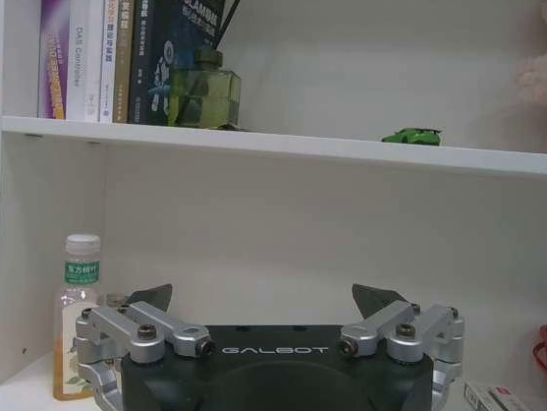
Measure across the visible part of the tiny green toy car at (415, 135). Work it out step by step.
Real size ≈ 4.9 cm
Edge pixels: (393, 134), (439, 137)
Size in pixels = √((439 − 393)² + (137 − 134)²) = 46 px
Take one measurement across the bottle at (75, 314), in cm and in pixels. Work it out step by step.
Real size ≈ 20.2 cm
Edge pixels: (72, 398), (79, 234)
Size in pixels = √((79 − 72)² + (398 − 234)²) = 164 px
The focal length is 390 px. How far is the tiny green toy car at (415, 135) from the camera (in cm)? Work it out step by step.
Distance = focal length × real size / size in pixels = 390 × 4.9 / 46 = 41.5 cm
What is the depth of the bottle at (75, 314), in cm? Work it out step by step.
Distance = focal length × real size / size in pixels = 390 × 20.2 / 164 = 48.0 cm
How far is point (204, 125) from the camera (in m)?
0.522
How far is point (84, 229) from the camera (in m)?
0.646
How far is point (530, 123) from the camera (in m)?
0.554
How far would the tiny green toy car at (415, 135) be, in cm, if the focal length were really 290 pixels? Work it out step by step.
Distance = focal length × real size / size in pixels = 290 × 4.9 / 46 = 30.9 cm
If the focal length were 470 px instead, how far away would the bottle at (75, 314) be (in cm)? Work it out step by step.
Distance = focal length × real size / size in pixels = 470 × 20.2 / 164 = 57.9 cm
